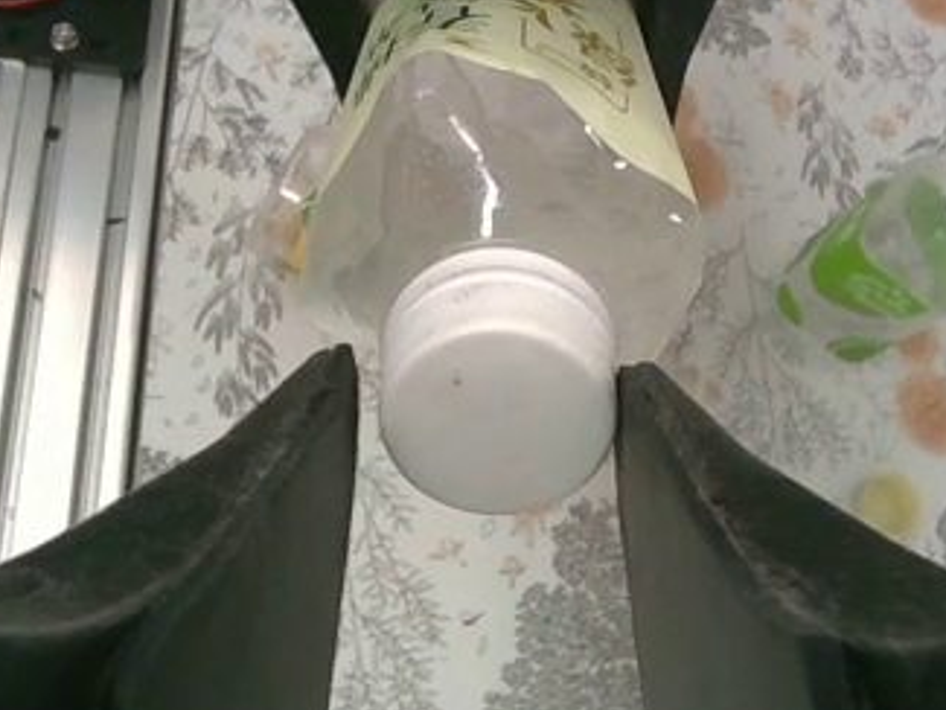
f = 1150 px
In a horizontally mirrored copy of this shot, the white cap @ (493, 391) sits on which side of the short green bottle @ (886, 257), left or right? right
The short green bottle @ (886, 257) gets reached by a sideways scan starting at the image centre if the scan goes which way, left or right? right
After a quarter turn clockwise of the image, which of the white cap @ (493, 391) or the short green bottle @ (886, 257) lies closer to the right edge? the short green bottle
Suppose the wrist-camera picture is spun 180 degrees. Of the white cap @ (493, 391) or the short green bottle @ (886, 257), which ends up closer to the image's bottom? the short green bottle
